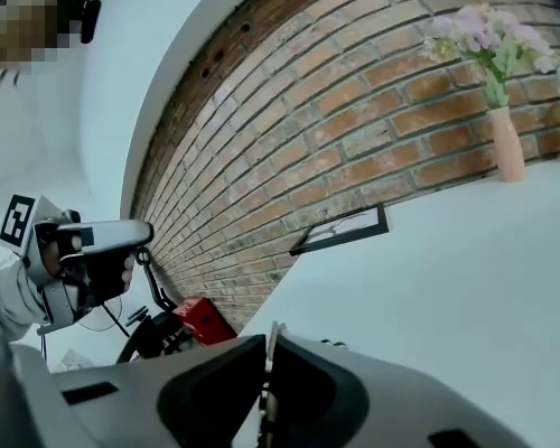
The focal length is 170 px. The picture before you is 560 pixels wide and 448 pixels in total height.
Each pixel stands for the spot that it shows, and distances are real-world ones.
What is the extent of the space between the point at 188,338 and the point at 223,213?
1657 millimetres

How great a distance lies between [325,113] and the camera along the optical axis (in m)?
0.360

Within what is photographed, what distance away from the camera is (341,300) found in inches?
6.60

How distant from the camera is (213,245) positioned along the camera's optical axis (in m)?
0.764

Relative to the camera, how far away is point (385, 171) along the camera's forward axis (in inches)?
13.59

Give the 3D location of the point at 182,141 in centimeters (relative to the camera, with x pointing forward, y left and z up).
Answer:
(60.7, 39.2, 34.8)

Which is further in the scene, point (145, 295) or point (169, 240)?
point (145, 295)

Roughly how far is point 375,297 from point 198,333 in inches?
47.44

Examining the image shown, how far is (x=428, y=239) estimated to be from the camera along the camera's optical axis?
185 millimetres

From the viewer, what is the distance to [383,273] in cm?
17.3

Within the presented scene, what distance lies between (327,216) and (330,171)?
0.386 feet

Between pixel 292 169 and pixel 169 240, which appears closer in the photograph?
pixel 292 169

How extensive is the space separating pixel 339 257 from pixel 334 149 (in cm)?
26.2

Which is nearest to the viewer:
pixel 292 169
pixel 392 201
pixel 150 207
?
pixel 392 201

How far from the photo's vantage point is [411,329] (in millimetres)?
96

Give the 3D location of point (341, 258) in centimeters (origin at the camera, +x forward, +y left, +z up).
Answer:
(25.5, -9.7, -5.3)

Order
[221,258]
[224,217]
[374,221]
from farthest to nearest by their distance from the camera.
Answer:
[221,258]
[224,217]
[374,221]

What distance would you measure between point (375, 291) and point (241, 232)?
1.782 feet

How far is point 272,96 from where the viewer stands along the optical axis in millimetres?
397

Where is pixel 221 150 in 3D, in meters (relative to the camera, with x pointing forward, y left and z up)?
(0.538, 0.194, 0.252)

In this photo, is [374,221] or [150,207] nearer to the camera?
[374,221]

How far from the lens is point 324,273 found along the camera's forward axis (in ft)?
0.777

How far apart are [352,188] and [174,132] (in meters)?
0.720
